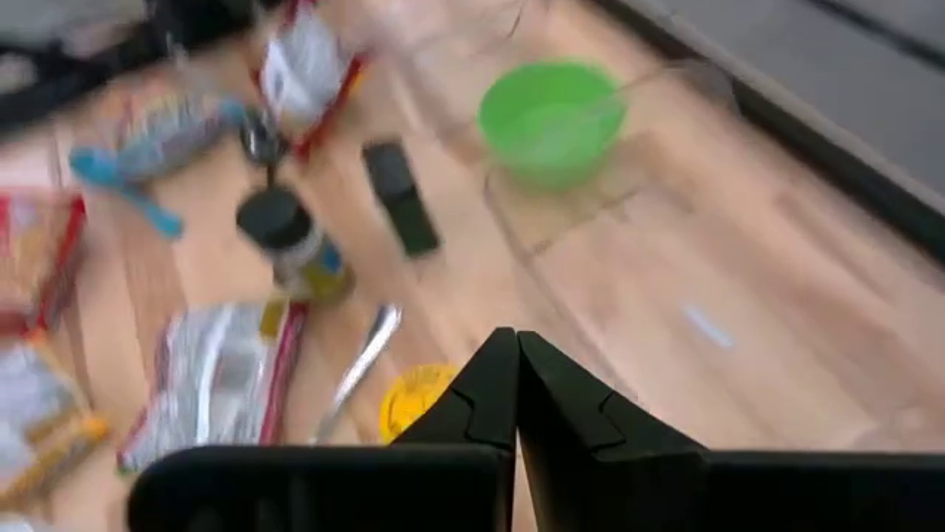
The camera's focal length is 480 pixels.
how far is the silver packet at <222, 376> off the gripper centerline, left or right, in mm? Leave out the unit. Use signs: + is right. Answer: -180
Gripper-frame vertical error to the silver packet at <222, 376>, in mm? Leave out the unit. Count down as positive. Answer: 124
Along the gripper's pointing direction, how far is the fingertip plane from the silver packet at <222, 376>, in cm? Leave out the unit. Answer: 18.0
